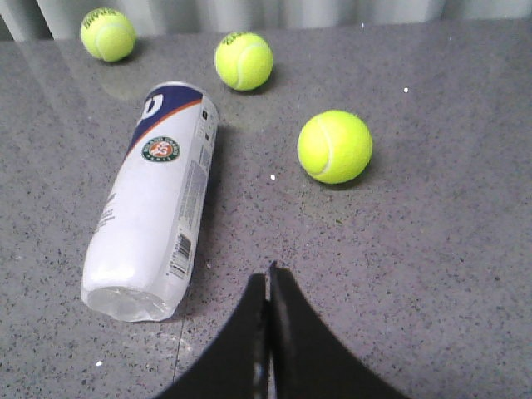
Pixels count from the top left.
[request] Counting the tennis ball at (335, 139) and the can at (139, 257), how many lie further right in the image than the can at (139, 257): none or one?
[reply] one
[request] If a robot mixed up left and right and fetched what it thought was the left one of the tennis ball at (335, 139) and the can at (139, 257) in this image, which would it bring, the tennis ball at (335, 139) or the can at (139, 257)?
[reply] the tennis ball
